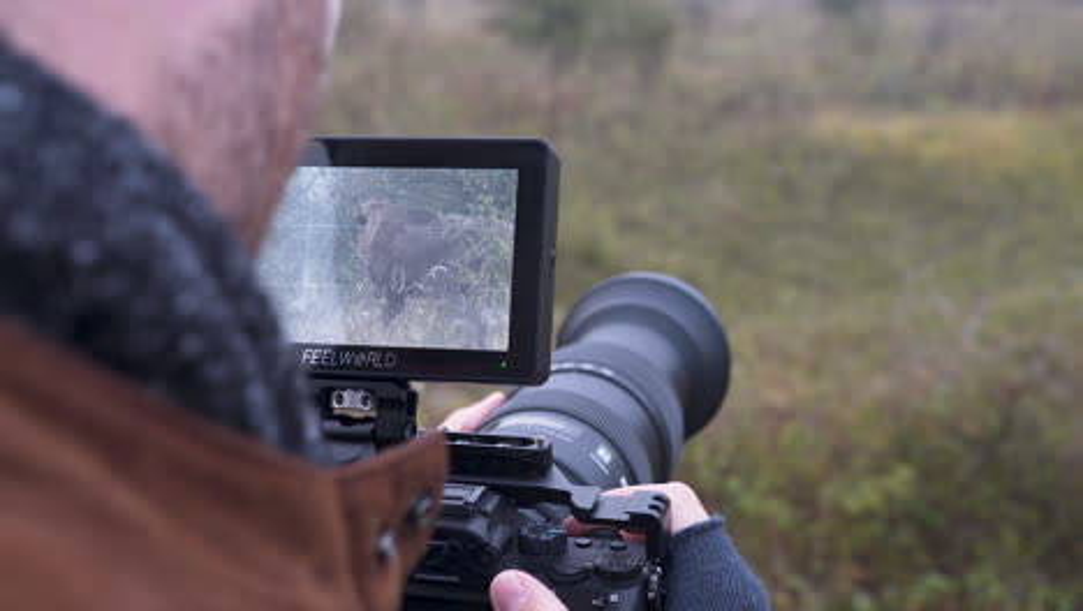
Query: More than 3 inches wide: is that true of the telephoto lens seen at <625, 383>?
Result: yep
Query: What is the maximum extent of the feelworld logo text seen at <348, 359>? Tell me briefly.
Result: Around 1.5 inches, longest side.
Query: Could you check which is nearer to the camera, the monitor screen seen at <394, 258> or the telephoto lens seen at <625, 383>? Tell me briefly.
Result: The monitor screen sits closer.
